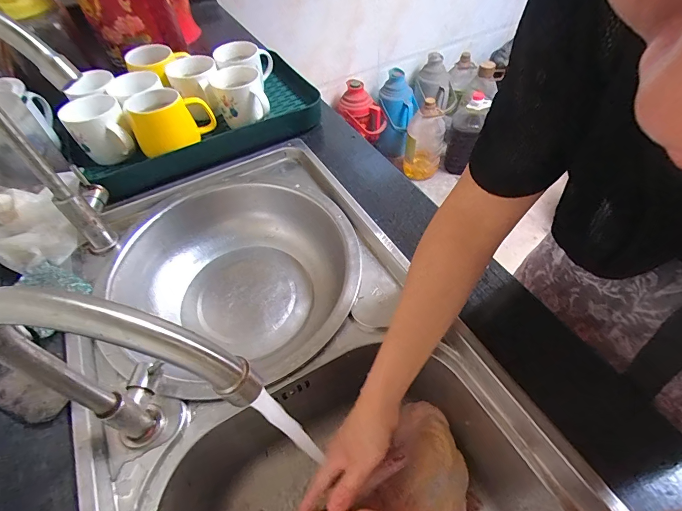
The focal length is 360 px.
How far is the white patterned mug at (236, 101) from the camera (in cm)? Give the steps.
Endpoints: (229, 66), (251, 124)
Actual size ≈ 10.7 cm
Apparent size = √((251 − 229)² + (124 − 66)²) = 62 px
Depth = focal length × actual size / apparent size = 360 × 10.7 / 62 = 62.1 cm
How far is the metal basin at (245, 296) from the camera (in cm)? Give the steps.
Endpoints: (144, 220), (341, 326)
Actual size ≈ 32.9 cm
Apparent size = √((341 − 144)² + (326 − 220)²) = 224 px
Depth = focal length × actual size / apparent size = 360 × 32.9 / 224 = 52.9 cm
